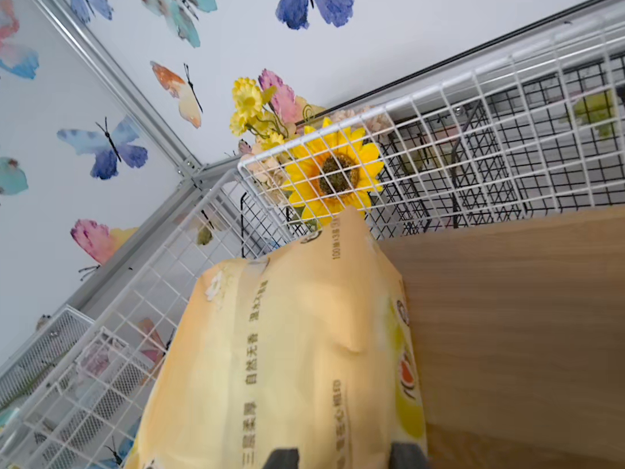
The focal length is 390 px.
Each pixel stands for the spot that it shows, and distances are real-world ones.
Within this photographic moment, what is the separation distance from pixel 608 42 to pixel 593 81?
2.5cm

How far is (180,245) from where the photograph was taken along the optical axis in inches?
30.85

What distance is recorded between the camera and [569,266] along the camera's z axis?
13.8cm

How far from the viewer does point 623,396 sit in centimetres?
10.0

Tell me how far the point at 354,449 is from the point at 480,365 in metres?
0.066

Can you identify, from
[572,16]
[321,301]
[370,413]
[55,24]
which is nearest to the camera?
[370,413]

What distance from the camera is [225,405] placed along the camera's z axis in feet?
0.397

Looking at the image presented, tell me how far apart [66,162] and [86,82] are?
0.424 feet

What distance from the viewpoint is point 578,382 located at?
10.9 cm

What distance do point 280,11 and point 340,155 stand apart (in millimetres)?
236

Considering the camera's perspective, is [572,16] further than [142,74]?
No

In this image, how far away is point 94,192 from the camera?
69.2 cm

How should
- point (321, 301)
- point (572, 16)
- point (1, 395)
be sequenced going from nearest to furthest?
point (321, 301) < point (572, 16) < point (1, 395)

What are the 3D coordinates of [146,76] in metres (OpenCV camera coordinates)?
(-0.269, -0.240, 0.660)

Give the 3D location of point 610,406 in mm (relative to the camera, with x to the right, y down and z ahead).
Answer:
(83, 45, 100)

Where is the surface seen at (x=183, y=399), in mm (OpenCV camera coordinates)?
(-44, 53, 133)

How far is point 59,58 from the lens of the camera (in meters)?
0.659

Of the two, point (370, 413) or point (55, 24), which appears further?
point (55, 24)

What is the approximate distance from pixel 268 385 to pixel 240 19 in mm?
460

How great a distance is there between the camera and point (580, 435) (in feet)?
0.326

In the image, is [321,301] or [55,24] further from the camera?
[55,24]

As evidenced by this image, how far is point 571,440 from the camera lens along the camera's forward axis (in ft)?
0.328

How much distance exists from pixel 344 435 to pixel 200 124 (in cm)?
65.4
